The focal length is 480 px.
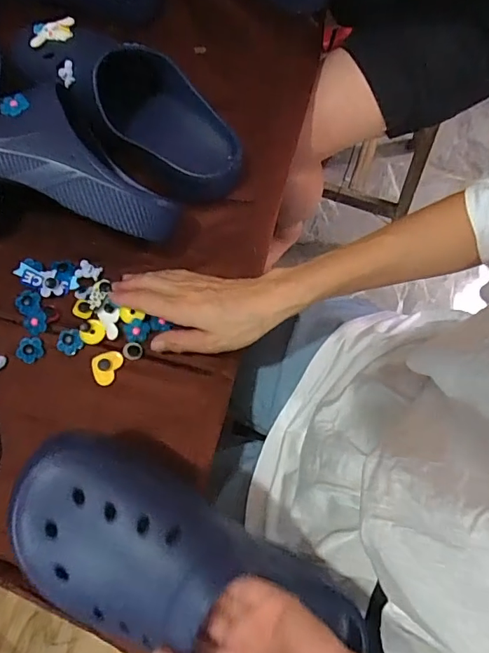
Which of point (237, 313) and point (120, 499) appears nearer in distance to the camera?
point (120, 499)

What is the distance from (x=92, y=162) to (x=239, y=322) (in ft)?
0.64

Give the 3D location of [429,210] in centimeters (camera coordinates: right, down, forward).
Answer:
(16.2, -10.3, 42.5)

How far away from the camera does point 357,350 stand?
564 mm

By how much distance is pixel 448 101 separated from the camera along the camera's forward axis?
28.33 inches

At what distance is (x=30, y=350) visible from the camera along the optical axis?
1.480 feet

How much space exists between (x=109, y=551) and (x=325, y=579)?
6.58 inches

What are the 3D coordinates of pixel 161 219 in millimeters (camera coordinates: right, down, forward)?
(-77, -98, 428)

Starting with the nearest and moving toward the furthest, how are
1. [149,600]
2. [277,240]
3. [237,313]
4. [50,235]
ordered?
1. [149,600]
2. [237,313]
3. [50,235]
4. [277,240]

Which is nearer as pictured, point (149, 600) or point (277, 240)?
point (149, 600)

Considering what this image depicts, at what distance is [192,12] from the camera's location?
1.980 ft

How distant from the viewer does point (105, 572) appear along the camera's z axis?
0.32m

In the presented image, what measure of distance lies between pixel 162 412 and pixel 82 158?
0.799 ft

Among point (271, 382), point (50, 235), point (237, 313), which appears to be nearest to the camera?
point (237, 313)

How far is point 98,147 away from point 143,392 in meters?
0.26

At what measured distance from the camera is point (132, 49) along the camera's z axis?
18.54 inches

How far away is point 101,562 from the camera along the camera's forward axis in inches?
12.40

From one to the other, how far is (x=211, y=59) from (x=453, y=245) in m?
0.39

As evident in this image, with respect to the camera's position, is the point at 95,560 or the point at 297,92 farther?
the point at 297,92

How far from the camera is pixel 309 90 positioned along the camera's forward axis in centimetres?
61.4

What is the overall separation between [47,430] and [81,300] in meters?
0.13

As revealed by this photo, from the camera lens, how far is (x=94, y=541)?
0.31 metres

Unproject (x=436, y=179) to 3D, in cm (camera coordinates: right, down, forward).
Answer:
(54.1, -42.0, 136.5)
